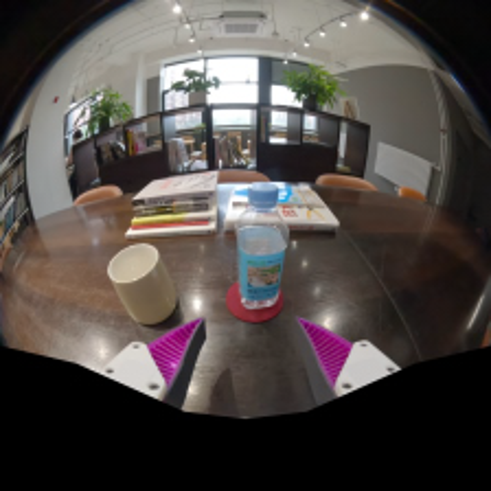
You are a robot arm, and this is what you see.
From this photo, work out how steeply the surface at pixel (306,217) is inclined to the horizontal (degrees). 4
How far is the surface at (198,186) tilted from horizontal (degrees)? 2
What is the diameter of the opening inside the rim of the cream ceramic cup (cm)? 8
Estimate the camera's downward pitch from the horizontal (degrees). 36
